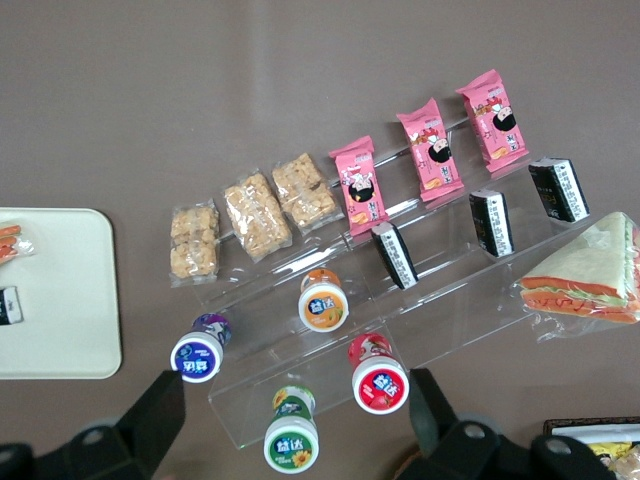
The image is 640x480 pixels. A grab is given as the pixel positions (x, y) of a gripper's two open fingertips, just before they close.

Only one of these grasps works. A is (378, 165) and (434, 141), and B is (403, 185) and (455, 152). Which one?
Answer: B

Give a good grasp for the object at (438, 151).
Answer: [[396, 170], [457, 146]]

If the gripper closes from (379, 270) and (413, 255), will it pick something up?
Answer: Yes

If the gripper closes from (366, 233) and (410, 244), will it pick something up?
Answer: Yes

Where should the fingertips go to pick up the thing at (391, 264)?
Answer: [[374, 261], [411, 245]]

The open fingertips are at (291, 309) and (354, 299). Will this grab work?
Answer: Yes

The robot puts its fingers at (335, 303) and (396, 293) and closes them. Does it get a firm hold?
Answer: No

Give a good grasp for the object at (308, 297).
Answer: [[291, 302], [353, 296]]

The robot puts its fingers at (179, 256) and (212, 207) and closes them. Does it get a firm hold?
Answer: No

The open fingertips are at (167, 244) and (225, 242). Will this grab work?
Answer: Yes

